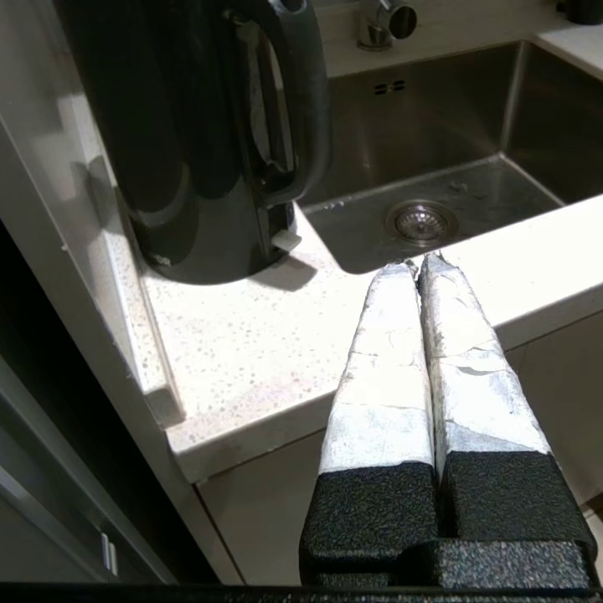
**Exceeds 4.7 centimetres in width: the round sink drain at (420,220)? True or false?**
true

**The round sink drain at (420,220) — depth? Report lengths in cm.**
I'd say 88.1 centimetres.

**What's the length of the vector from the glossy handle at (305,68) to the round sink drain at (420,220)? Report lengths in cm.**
My estimate is 57.4 centimetres.

